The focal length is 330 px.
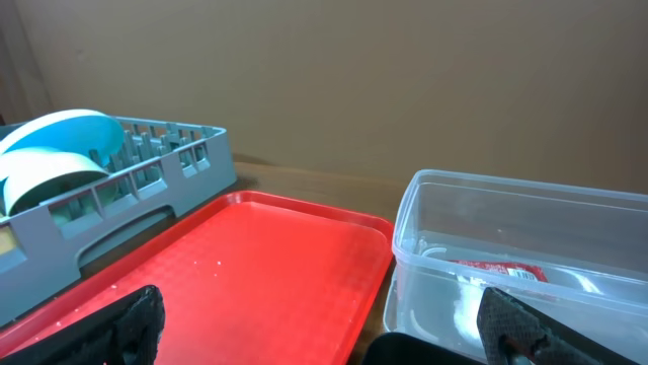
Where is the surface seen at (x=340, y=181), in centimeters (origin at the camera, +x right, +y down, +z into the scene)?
(3.8, 0.1, 62.4)

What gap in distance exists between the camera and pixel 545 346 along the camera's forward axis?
67 millimetres

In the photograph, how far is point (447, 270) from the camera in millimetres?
242

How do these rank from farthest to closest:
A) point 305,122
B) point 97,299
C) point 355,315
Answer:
1. point 305,122
2. point 97,299
3. point 355,315

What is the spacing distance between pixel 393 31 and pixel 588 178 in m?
0.379

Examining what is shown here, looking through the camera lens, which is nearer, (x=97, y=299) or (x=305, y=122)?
(x=97, y=299)

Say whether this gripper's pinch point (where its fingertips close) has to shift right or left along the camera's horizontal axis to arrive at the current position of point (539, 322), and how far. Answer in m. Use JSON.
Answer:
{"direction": "right", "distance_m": 0.048}

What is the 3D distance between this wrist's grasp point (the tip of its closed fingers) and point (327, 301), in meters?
0.268

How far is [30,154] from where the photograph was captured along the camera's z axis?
1.295ft

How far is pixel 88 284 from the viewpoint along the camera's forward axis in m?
0.363

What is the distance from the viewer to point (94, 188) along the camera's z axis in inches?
15.60

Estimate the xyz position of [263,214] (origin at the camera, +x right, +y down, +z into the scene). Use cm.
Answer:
(-8.9, 5.2, 51.4)

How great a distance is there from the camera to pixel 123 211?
17.14 inches

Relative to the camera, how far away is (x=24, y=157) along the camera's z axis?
0.389 metres

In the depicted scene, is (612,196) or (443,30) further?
(443,30)

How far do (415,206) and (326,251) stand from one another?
13.1cm

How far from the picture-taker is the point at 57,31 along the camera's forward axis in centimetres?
79.0

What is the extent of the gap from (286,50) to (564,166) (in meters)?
0.501

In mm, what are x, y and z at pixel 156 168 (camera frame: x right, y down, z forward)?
(-249, -19, 496)

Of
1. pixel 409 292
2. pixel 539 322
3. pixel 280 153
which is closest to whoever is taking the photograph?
pixel 539 322

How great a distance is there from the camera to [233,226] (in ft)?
1.592

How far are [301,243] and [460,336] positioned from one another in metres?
0.229

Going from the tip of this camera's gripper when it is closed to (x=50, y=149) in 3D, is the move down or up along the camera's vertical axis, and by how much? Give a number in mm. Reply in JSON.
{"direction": "up", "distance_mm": 76}

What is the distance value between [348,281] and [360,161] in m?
0.301

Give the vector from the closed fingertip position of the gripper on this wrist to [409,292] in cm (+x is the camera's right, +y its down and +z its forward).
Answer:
(7.5, 5.9, 18.2)

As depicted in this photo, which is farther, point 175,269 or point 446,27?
point 446,27

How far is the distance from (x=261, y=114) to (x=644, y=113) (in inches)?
23.91
